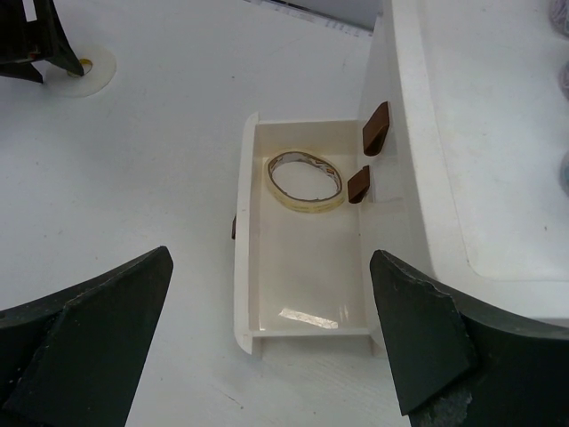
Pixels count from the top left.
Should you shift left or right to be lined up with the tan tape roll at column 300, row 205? right
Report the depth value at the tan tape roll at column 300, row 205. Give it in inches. about 17 in
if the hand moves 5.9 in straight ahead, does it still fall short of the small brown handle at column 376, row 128 no
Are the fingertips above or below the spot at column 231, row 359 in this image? above
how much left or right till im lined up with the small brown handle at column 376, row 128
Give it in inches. right 3 in
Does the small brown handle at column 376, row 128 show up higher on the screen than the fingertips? yes
